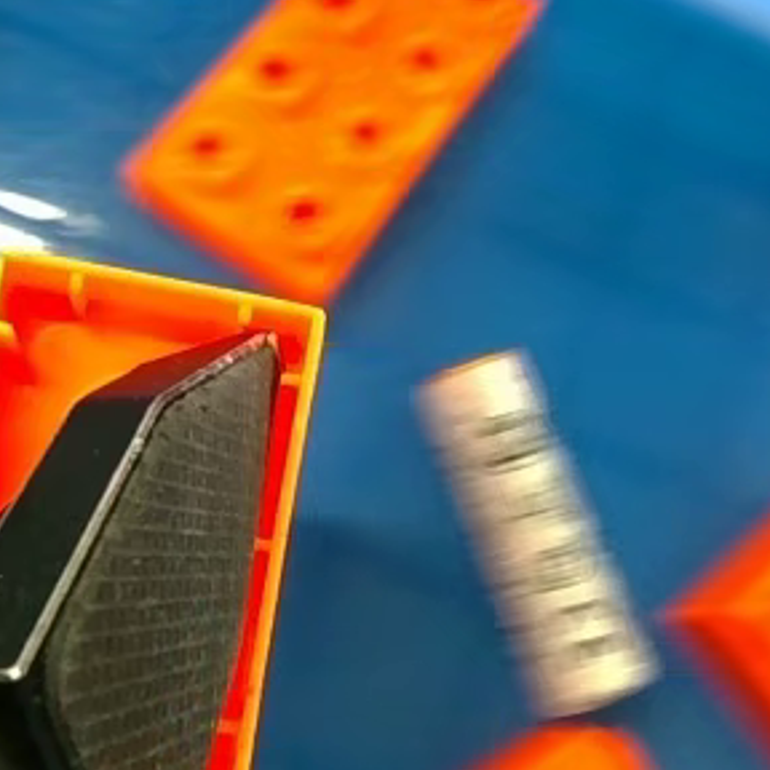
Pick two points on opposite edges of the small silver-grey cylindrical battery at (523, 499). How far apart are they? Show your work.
True span ≈ 4.6 cm
Edges: (470, 361), (603, 702)
Span in the image = sqrt((603 - 470)^2 + (702 - 361)^2) = 366 px
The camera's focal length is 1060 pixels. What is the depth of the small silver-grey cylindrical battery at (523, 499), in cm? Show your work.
Depth = focal length * true span / span in the image = 1060 * 4.6 / 366 = 13.3 cm
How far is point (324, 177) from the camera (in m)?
0.14
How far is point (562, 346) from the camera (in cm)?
15.8
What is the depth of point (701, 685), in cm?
14.4
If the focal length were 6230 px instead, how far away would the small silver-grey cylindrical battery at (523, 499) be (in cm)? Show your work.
Depth = focal length * true span / span in the image = 6230 * 4.6 / 366 = 78.3 cm
